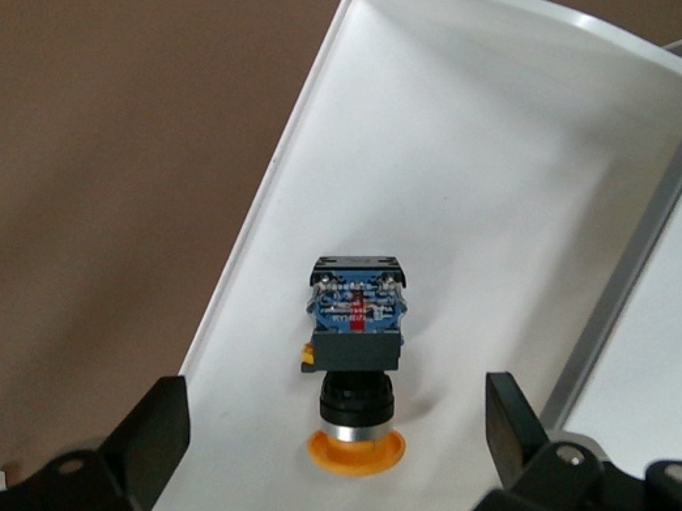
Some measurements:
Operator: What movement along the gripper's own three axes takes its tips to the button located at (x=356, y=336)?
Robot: 0.6 cm to the right, 0.4 cm up and 2.9 cm forward.
